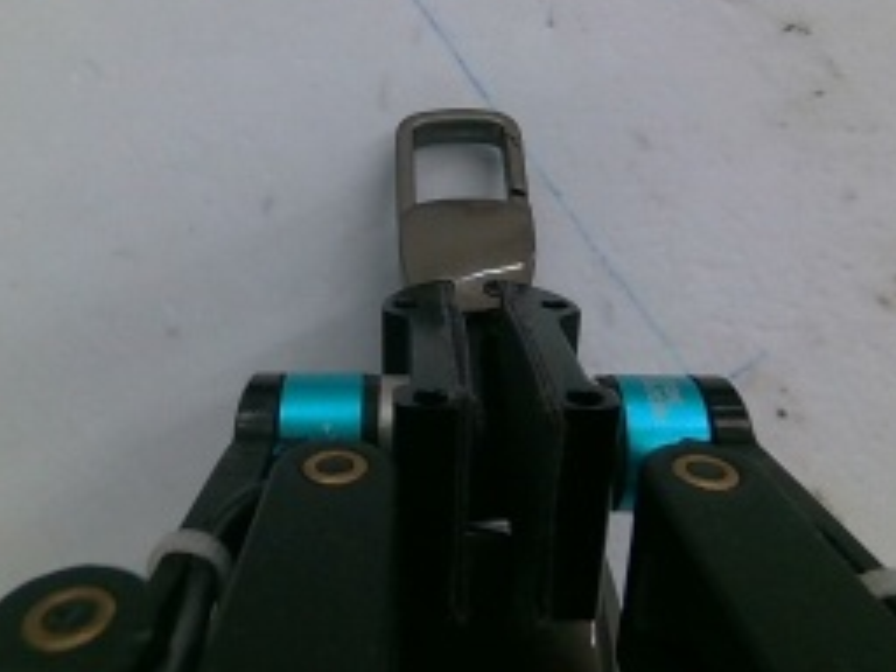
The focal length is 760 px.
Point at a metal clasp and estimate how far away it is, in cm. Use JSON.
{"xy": [463, 208], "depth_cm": 10.2}
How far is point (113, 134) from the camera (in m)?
0.14
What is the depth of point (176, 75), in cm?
14.1
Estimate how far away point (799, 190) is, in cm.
13.7
